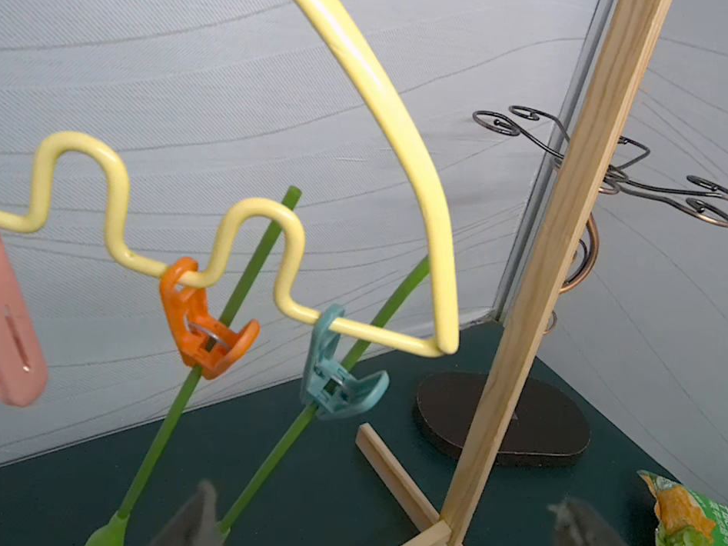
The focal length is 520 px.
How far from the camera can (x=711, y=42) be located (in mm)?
559

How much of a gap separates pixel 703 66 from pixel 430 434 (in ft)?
1.661

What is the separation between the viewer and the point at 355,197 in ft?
1.856

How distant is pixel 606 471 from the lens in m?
0.598

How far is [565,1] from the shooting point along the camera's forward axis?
58.4 cm

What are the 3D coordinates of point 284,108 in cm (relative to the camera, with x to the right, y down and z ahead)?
(-7.2, -14.2, 46.7)

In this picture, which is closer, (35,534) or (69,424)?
(35,534)

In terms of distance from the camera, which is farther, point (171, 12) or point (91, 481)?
point (91, 481)

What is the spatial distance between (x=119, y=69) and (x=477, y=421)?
36.7 centimetres

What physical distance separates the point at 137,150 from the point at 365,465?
35.4cm

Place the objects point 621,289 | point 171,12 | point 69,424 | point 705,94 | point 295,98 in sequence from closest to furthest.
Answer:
point 171,12 → point 295,98 → point 69,424 → point 705,94 → point 621,289

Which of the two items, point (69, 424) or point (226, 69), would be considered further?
point (69, 424)

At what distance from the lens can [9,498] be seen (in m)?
0.457

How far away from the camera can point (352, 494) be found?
0.513m

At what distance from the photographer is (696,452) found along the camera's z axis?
2.089 feet

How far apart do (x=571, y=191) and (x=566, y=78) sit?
0.414 m

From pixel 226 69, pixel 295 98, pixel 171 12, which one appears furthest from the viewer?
pixel 295 98

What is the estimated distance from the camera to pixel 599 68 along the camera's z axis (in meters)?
0.285

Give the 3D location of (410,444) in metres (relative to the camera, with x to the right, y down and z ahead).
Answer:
(0.052, 0.173, 0.573)

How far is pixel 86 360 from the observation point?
1.598 ft

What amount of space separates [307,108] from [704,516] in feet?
1.780

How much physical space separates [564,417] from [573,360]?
16.1cm

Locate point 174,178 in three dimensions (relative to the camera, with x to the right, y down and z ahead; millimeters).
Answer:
(-162, -77, 449)
